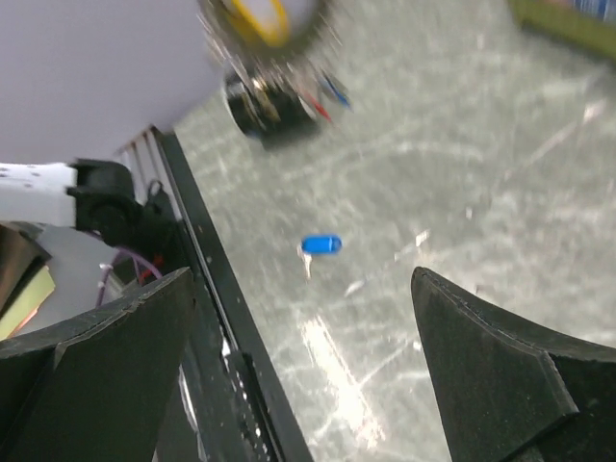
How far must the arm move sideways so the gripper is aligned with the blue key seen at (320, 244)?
Right: 0.009 m
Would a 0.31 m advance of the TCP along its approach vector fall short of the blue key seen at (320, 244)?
Nope
